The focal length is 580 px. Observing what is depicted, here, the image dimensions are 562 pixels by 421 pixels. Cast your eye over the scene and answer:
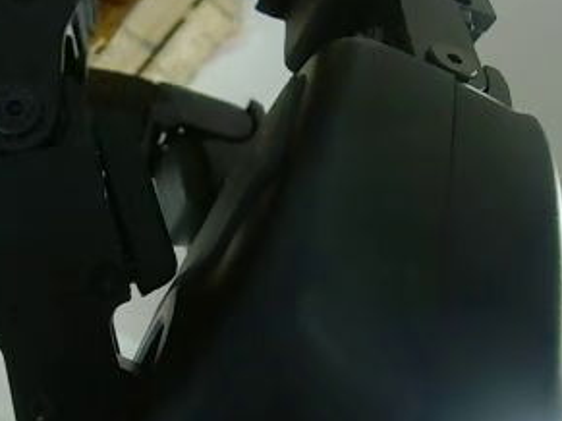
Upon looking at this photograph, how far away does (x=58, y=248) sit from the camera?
7.3cm

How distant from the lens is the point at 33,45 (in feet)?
0.244

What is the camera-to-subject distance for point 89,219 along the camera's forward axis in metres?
0.074

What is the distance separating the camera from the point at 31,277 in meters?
0.071

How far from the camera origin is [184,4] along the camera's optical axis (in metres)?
3.070

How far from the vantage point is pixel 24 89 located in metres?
0.073

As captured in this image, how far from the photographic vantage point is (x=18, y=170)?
0.236 feet

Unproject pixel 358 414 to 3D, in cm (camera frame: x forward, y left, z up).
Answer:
(5.9, -0.7, -1.9)

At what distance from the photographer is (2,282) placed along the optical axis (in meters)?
0.070

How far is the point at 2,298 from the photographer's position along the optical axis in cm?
7.0
